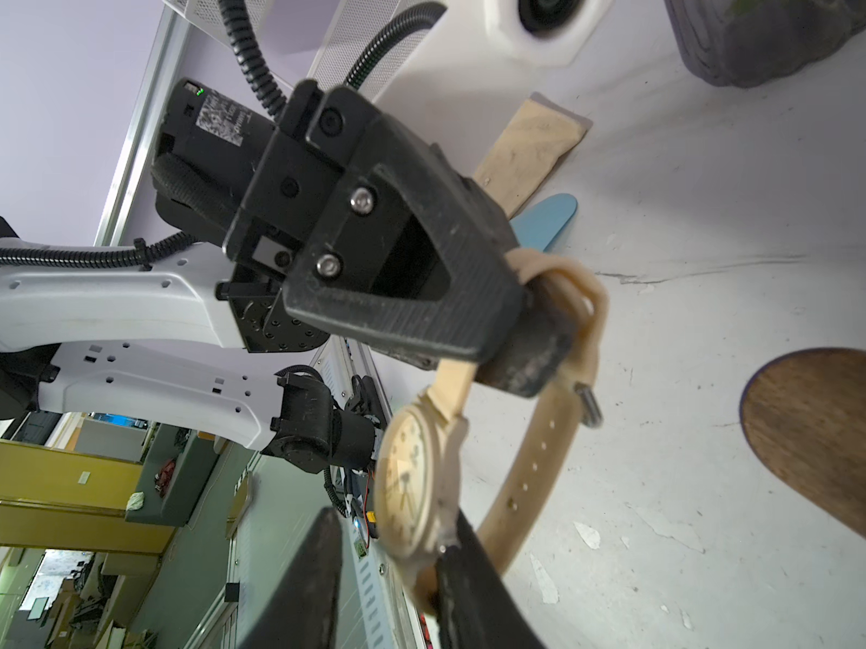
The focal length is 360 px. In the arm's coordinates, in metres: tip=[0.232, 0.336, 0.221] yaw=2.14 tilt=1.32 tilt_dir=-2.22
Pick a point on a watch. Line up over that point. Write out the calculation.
Watch: at (417, 461)
Spot straight below the gripper: (702, 584)
Offset right in the image: about 0.025 m, after correcting for the viewing angle (in raw pixels, the point is left of the landing spot)
Offset up in the image: about 0.005 m
Image right, in the arm's axes = (cos(yaw), sin(yaw)) = (cos(2.14), sin(2.14)) = (-0.539, 0.842)
Image up, in the arm's axes = (-sin(yaw), cos(yaw)) = (-0.842, -0.539)
Move = offset right * image right + offset up * image up = 0.025 * (-0.539, 0.842) + 0.005 * (-0.842, -0.539) = (-0.018, 0.018) m
Target = tip + move = (0.232, 0.336) + (-0.018, 0.018) = (0.214, 0.354) m
Distance to move = sqrt((-0.018)^2 + 0.018^2) = 0.025 m
Lined up before the move (within 0.02 m)? 0.025 >= 0.02, so no
